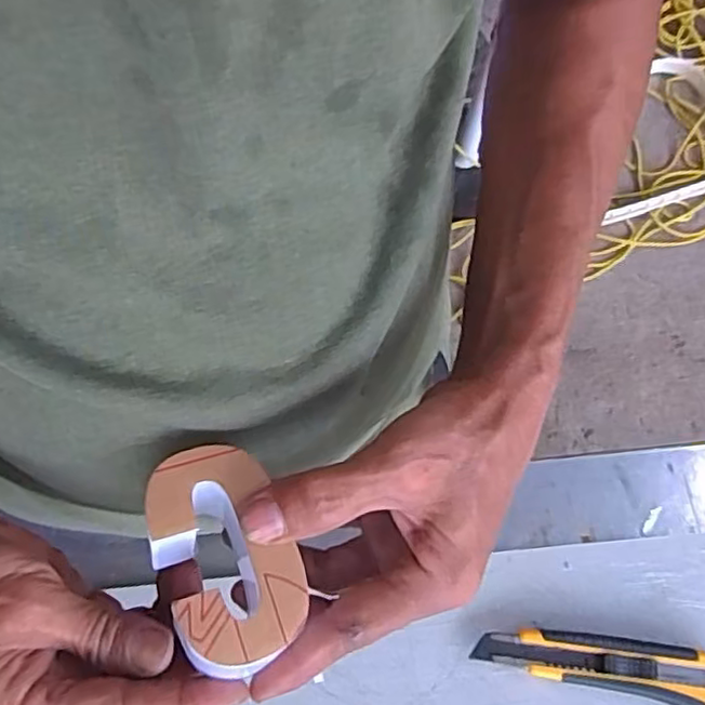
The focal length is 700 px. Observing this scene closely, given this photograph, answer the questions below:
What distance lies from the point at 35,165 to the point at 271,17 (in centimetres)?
8.9

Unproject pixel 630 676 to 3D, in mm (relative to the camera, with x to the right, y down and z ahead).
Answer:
(170, 201, 424)

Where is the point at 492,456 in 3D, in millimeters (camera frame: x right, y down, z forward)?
(53, 41, 268)

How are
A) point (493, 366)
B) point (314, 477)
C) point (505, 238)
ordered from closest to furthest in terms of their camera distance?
point (314, 477)
point (493, 366)
point (505, 238)

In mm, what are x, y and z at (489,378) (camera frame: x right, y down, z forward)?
(54, 12, 284)

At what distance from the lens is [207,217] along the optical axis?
24.5 centimetres

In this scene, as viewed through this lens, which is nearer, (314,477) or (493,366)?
(314,477)

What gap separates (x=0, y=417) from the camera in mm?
284

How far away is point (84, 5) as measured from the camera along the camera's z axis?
18.6 cm

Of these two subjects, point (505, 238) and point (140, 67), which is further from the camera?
point (505, 238)

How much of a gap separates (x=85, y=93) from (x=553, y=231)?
0.195 meters

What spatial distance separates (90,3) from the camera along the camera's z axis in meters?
0.186

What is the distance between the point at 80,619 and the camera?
0.875 ft

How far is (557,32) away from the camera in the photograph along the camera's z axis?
1.070ft

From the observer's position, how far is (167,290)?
253mm

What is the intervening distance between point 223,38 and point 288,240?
8.4 centimetres

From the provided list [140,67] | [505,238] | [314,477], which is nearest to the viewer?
[140,67]

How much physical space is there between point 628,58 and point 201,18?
0.217 meters

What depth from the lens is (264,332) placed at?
272 millimetres

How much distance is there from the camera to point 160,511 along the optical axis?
259mm

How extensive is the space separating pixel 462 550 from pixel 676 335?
4.245 feet

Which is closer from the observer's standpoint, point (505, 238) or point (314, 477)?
point (314, 477)

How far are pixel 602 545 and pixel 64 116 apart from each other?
1.377 ft
